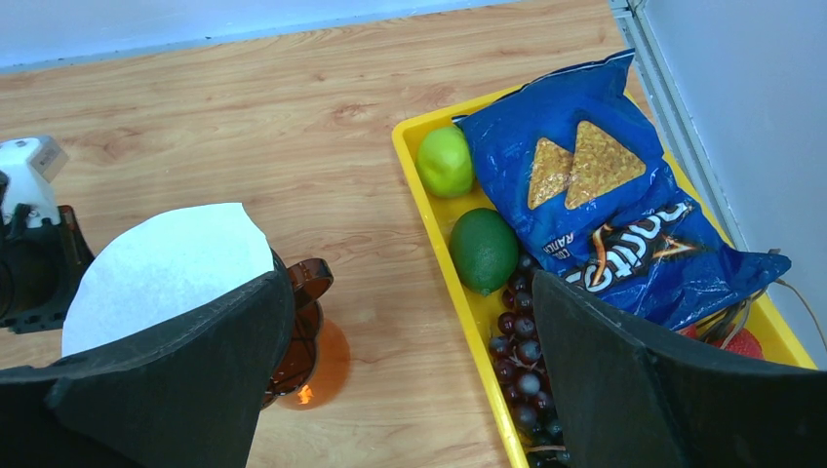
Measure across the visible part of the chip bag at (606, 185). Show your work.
Physical size: about 23.9 cm
Edge pixels: (530, 84), (704, 316)
Size in pixels = sqrt((704 - 530)^2 + (316 - 84)^2) = 290 px
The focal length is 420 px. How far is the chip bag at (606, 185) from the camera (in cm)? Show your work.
Distance = focal length * physical size / size in pixels = 420 * 23.9 / 290 = 34.6 cm
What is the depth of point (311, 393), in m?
0.389
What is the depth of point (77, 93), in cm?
57.7
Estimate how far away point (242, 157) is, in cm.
51.4
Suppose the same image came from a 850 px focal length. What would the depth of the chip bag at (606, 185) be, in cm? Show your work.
Distance = focal length * physical size / size in pixels = 850 * 23.9 / 290 = 70.1 cm
